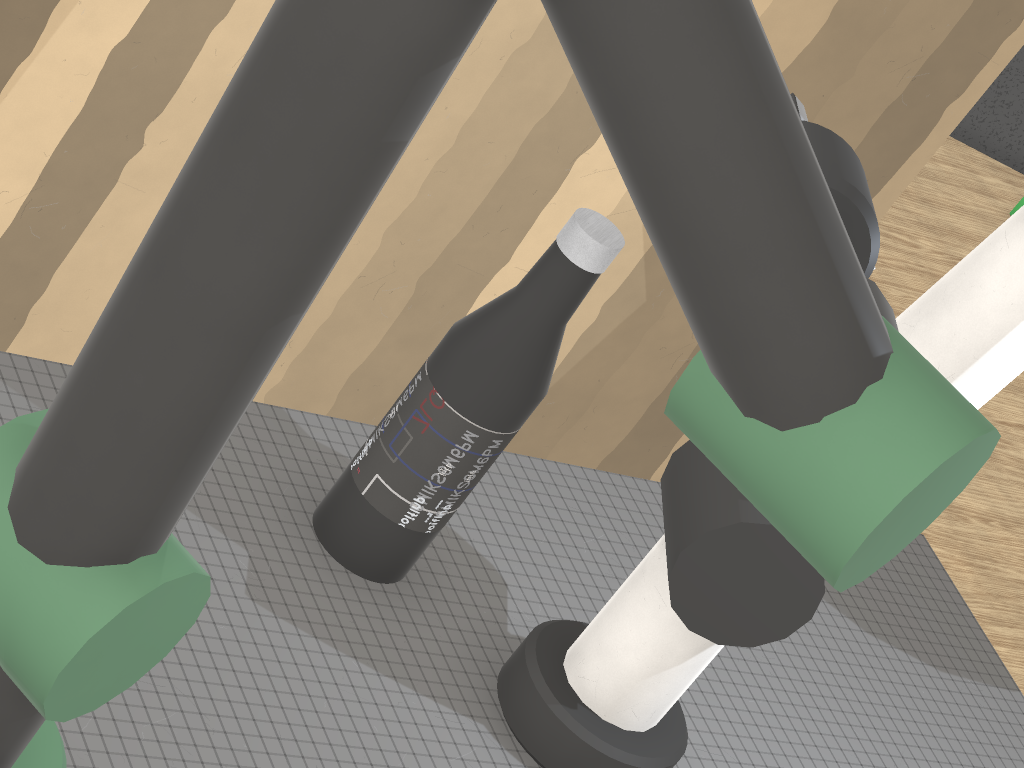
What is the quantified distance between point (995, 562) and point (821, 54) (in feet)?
5.405

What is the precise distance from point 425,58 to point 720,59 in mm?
101

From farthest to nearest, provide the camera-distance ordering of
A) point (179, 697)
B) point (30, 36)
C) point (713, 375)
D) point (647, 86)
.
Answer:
point (30, 36) → point (179, 697) → point (713, 375) → point (647, 86)

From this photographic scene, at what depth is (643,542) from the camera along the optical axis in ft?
5.891

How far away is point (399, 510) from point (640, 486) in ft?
0.981

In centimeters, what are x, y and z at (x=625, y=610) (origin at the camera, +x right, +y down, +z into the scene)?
(5.8, 11.5, 154.9)

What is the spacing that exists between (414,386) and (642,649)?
7.02 inches

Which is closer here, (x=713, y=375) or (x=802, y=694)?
(x=713, y=375)

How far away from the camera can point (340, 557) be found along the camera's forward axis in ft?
5.241

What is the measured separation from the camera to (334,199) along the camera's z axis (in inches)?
42.49

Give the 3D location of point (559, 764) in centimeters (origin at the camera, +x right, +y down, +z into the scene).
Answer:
(2.4, 19.5, 155.8)

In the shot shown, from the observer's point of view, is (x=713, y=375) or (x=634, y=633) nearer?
(x=713, y=375)

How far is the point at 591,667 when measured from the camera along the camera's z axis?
1.562 metres

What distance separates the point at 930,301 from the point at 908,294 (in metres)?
2.518

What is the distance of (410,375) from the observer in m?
2.038

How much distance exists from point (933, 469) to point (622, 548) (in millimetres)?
680

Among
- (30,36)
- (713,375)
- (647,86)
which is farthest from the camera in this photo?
(30,36)

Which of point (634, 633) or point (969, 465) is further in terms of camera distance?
point (634, 633)

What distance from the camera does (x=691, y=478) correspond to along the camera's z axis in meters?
1.528

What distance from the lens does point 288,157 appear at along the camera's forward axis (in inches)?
41.94

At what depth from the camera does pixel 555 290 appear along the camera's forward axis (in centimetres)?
152.1

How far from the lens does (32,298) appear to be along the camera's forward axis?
1854mm

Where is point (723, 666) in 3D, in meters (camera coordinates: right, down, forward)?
(0.121, 0.162, 1.743)
